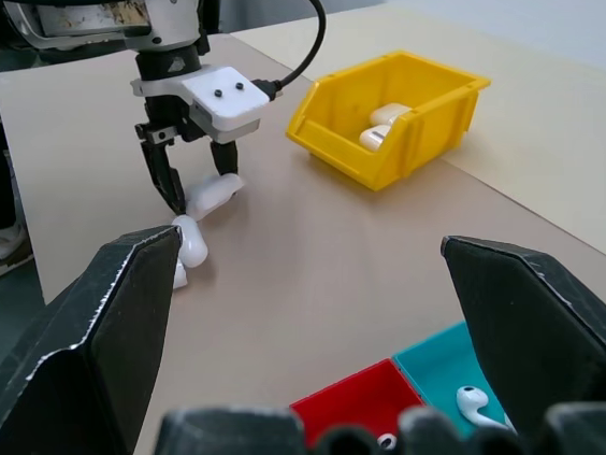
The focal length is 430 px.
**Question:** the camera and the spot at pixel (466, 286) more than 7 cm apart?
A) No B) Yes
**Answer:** B)

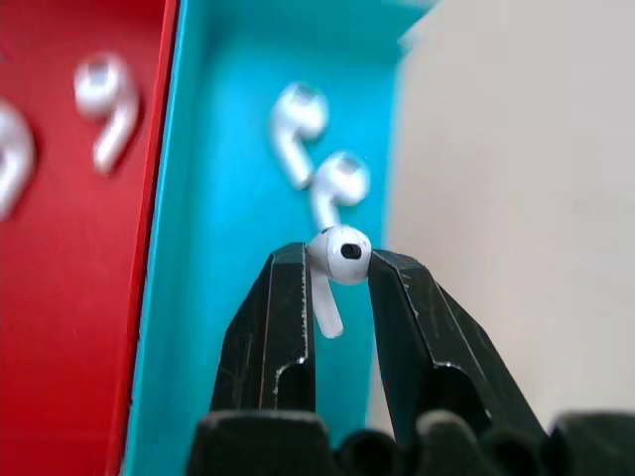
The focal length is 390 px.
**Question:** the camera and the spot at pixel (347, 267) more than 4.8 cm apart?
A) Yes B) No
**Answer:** A)

